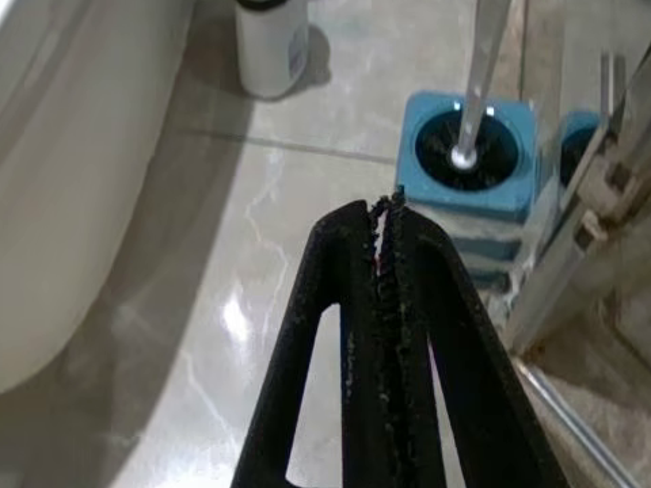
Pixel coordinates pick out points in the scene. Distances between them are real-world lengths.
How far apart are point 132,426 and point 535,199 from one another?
0.383 metres

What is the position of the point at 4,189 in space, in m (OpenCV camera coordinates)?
(-0.216, -0.037, 0.578)

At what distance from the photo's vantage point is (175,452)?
73.1 centimetres

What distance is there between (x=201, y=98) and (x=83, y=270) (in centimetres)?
24.4

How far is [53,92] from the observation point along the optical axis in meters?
0.618

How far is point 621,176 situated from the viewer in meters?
0.474

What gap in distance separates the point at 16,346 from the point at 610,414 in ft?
1.600

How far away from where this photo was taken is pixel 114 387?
0.758 meters

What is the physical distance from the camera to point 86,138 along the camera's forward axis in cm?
74.7

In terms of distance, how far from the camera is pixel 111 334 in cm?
78.2

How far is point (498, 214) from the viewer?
653 millimetres

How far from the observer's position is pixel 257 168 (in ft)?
2.845

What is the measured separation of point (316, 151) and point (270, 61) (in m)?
0.098

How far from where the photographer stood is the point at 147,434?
73.8cm

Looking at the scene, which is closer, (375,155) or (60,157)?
(60,157)

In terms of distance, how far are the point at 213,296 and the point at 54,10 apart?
36.1cm

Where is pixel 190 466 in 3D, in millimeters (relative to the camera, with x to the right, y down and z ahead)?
(-115, 188, 725)

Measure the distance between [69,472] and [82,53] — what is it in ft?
1.136

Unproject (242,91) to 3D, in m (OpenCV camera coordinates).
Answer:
(-0.088, -0.159, 0.914)
